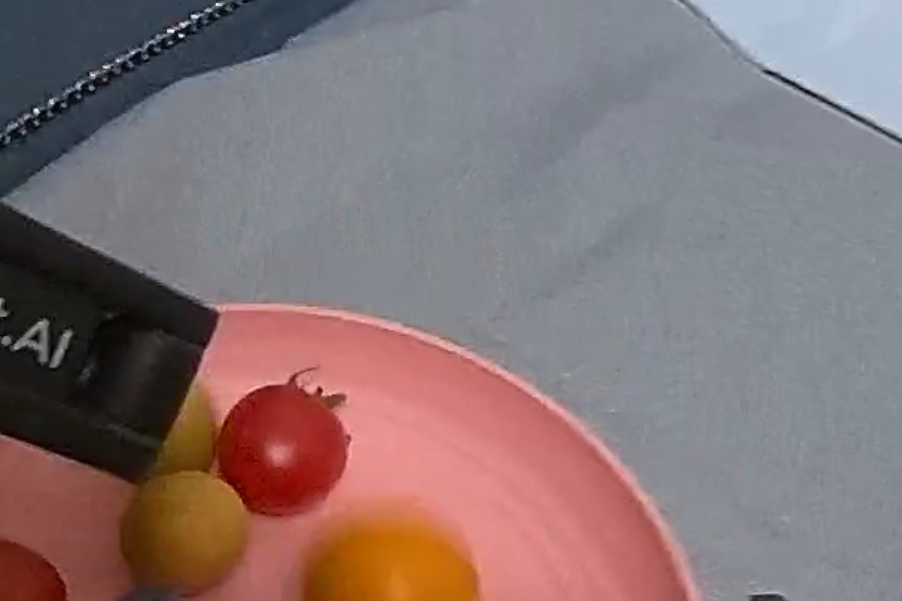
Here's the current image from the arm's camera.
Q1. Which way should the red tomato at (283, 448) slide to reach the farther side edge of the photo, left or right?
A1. Right

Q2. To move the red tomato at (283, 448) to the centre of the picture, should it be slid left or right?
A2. Right

